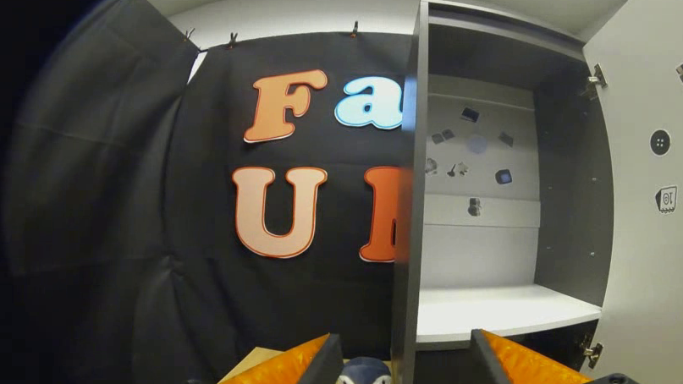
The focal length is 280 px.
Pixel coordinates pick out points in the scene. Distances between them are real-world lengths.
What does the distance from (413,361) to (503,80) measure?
0.776m

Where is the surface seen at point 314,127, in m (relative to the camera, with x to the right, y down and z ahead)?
(-0.096, -0.242, 0.874)

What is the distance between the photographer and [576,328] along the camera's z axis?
0.299m

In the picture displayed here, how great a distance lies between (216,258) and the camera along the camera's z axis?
2.846 ft

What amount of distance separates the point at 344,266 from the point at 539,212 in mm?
570

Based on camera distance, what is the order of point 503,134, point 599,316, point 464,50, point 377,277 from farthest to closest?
point 377,277, point 503,134, point 464,50, point 599,316

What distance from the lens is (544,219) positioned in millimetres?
518

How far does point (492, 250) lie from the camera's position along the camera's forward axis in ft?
1.824

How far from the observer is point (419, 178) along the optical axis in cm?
32.2

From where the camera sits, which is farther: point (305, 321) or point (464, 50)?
point (305, 321)

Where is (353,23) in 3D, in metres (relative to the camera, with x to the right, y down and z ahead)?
(0.000, -0.826, 0.958)

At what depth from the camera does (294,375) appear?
0.309 ft

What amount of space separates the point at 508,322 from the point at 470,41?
1.959ft

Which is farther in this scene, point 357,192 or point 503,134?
point 357,192

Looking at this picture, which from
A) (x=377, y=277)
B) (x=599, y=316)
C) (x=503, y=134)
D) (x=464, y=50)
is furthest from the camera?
(x=377, y=277)

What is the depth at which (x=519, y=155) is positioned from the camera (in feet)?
1.921

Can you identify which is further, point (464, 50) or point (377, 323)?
point (377, 323)

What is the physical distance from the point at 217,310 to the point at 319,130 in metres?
0.803

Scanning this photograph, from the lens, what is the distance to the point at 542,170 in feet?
1.786

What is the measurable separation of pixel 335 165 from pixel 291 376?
2.496 feet

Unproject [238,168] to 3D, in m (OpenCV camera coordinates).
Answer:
(-0.358, -0.094, 0.884)

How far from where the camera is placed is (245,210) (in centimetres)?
84.6

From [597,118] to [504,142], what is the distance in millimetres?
279
